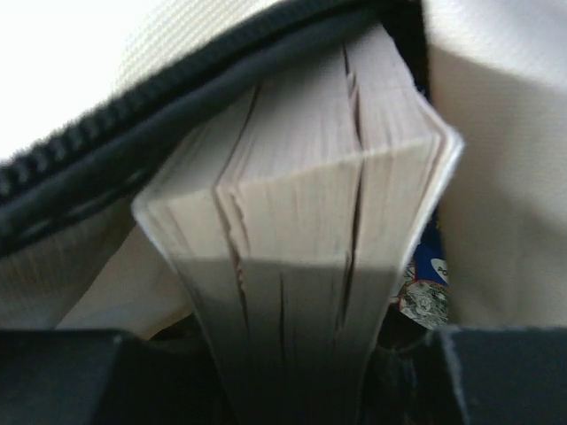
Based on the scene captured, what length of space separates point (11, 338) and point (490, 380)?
0.042 meters

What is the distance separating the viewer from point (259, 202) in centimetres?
6.9

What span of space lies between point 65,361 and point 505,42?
97mm

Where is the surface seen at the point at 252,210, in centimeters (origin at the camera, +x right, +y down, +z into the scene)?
(-0.6, 0.0, 7.0)

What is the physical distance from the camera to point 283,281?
0.253ft

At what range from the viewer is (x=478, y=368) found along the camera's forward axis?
31 mm

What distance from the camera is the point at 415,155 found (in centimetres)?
6.1

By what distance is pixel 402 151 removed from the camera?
61 millimetres

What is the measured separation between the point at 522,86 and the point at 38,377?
10.1 cm

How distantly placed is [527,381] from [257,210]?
1.93 inches

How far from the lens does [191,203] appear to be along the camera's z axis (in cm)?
6.8

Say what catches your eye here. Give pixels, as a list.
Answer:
- blue book (430, 262)
- zipper (55, 190)

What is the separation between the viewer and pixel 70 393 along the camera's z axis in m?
0.032

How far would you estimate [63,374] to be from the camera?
0.033 m

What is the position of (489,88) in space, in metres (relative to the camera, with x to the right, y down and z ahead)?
(0.048, -0.029, 0.087)
